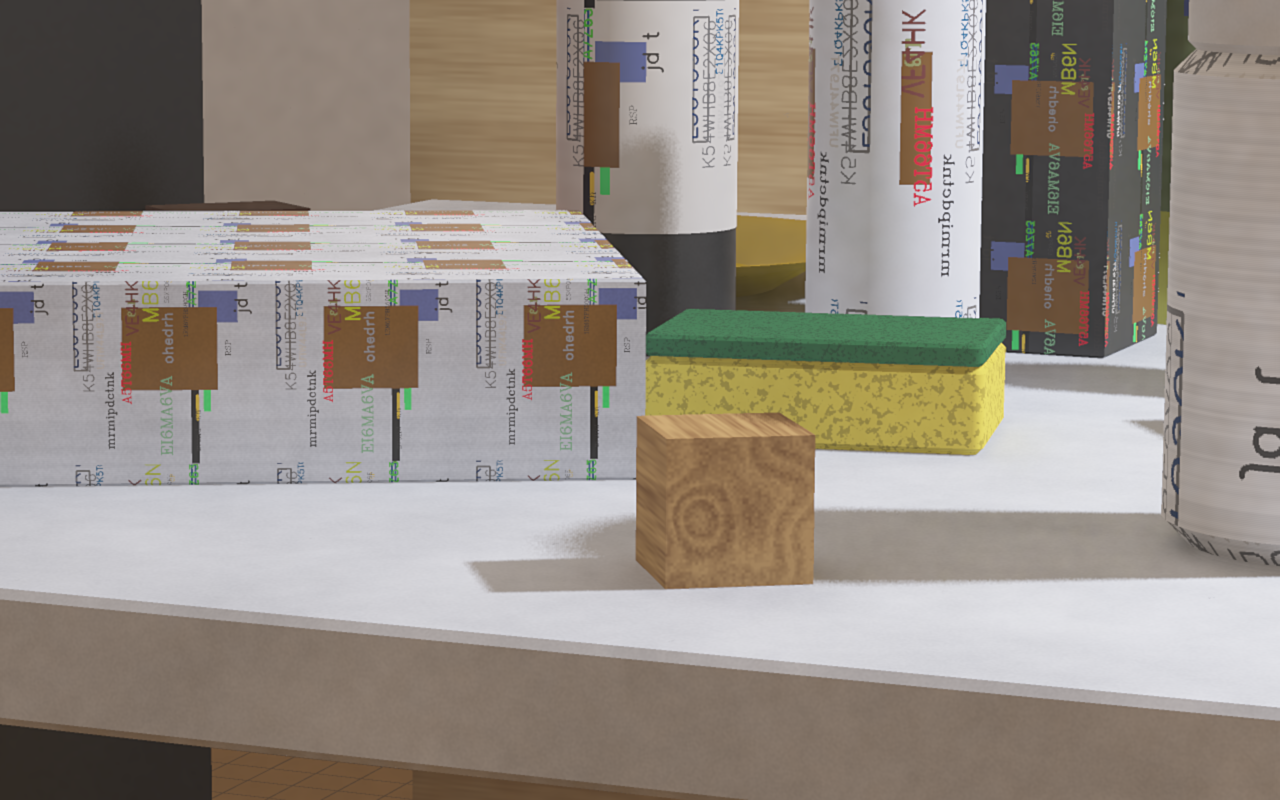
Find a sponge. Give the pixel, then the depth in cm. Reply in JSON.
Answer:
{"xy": [837, 375], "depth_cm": 89.7}

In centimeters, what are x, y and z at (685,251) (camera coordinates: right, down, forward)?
(1.5, -4.8, 108.4)

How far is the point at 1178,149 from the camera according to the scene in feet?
2.48

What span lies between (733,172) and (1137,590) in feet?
1.32

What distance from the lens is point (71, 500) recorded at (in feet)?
2.69

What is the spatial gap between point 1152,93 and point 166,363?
418 millimetres

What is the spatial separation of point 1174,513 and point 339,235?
0.947 feet

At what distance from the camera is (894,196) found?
0.99m

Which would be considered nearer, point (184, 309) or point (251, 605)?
point (251, 605)

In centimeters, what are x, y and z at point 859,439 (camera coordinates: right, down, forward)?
(5.9, 1.1, 89.9)

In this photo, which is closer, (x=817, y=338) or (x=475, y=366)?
(x=475, y=366)

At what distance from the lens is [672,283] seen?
1084 millimetres

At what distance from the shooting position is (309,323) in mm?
838

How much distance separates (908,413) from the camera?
89.5 cm

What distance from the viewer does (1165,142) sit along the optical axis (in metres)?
1.17

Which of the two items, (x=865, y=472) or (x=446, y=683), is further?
(x=865, y=472)

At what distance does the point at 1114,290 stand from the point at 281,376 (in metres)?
0.35

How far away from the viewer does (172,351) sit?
2.742ft
